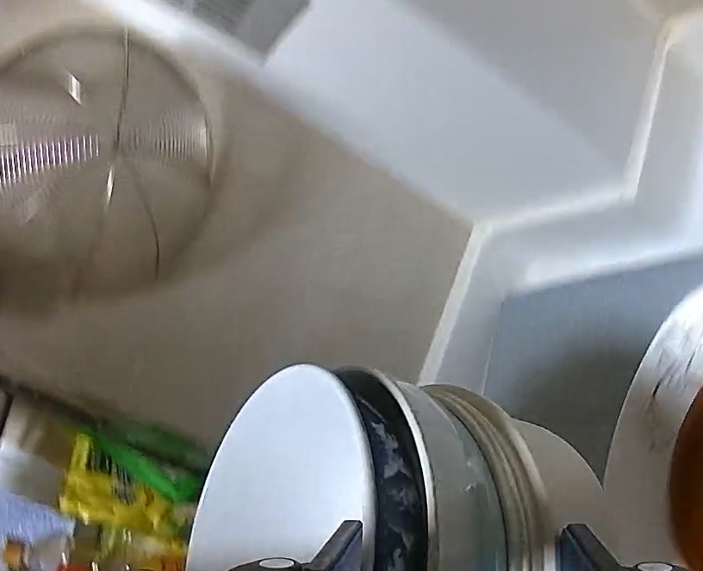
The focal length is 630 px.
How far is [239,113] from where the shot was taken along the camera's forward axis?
1.343 ft

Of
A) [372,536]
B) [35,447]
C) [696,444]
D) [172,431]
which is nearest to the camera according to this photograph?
[372,536]

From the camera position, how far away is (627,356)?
35.0 centimetres

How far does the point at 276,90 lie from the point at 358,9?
108 mm

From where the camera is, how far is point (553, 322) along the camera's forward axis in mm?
418

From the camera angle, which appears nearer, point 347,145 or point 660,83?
point 660,83

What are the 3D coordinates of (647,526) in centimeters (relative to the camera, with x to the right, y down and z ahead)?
(13.8, 11.2, 26.4)

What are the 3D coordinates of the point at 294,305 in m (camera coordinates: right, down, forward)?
(-0.037, 0.012, 0.417)

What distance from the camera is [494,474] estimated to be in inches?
5.62

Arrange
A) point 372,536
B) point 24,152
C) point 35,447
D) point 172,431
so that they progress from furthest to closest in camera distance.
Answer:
point 35,447
point 172,431
point 24,152
point 372,536

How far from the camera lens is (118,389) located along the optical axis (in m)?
0.362

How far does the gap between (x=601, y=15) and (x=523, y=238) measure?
170mm

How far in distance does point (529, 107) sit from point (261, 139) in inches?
6.81

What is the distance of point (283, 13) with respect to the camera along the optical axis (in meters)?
0.339

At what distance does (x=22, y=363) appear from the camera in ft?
1.108

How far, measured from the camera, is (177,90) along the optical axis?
1.168 feet

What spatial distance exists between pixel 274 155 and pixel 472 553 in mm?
333

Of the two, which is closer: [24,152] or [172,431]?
[24,152]

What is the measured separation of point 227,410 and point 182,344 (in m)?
0.050

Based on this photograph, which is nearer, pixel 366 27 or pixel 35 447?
pixel 366 27

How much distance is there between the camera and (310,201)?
42.9 cm

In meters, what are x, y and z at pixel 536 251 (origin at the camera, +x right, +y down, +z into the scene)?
(0.132, -0.026, 0.452)

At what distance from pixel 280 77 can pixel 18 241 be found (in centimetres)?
18.6
